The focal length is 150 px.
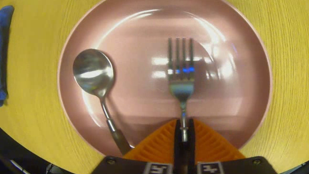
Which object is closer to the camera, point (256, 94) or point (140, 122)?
point (256, 94)

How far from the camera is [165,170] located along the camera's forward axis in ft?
0.233

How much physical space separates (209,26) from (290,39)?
0.381 feet

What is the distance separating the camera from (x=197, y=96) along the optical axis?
0.474 feet

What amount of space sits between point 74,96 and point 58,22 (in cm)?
11.8

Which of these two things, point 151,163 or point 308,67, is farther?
point 308,67

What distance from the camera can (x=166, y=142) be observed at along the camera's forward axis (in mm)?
111

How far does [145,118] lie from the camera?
154 millimetres

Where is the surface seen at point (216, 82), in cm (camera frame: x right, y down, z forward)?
(5.9, -0.4, 13.9)

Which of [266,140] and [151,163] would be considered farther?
[266,140]

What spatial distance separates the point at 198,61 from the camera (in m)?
0.138

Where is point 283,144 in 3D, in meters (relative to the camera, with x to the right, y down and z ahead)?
(0.168, 0.109, 0.144)

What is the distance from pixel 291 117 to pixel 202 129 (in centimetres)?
13.4

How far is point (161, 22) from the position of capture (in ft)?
0.446

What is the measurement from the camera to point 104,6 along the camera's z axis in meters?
0.124

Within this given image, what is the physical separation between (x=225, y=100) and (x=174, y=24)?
0.099m

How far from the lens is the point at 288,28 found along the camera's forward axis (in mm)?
124
